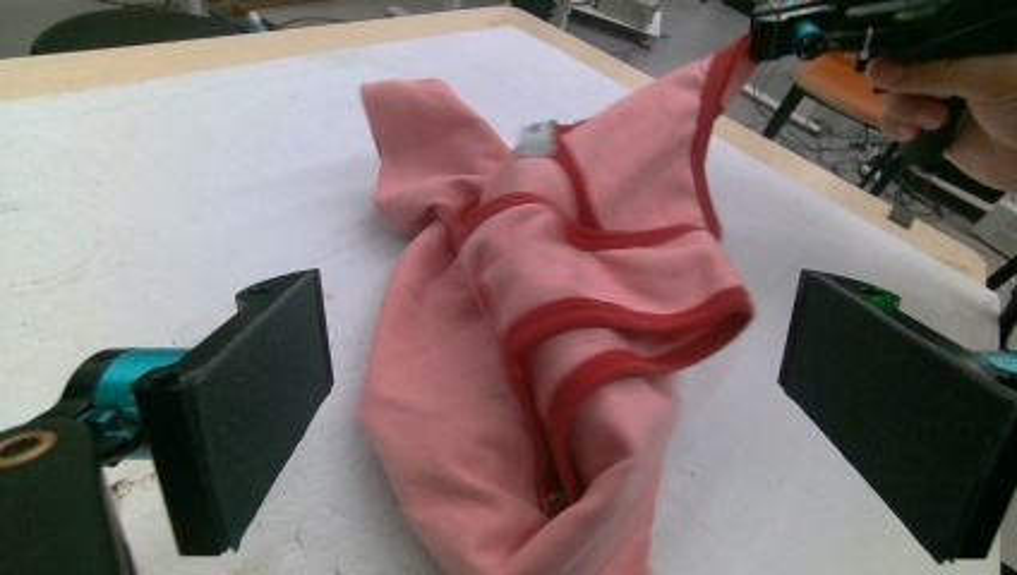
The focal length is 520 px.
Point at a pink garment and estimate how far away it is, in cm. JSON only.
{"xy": [567, 293], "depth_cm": 19.1}
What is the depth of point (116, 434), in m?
0.066
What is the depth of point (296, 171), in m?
0.295
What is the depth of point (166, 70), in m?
0.341
